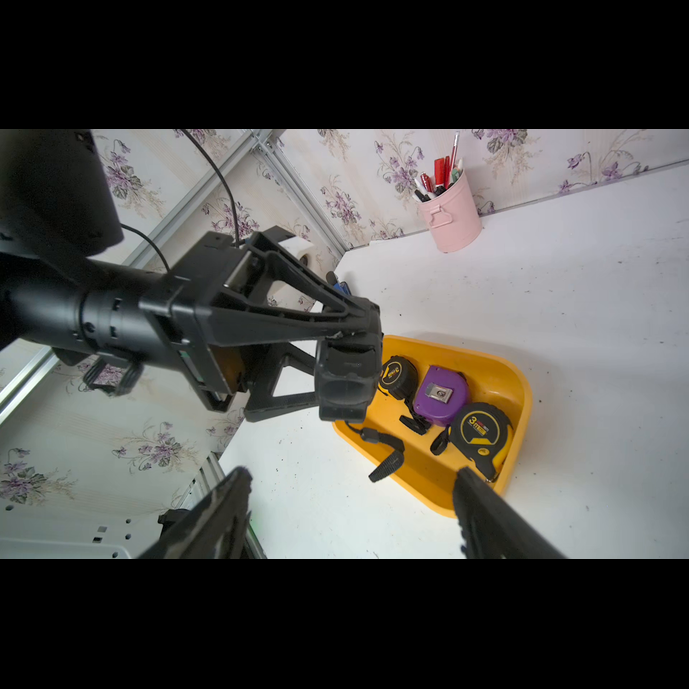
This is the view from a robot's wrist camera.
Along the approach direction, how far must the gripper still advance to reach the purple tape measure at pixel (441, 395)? Approx. 19.2 cm.
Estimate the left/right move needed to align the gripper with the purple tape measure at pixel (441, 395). Right 12.2 cm.
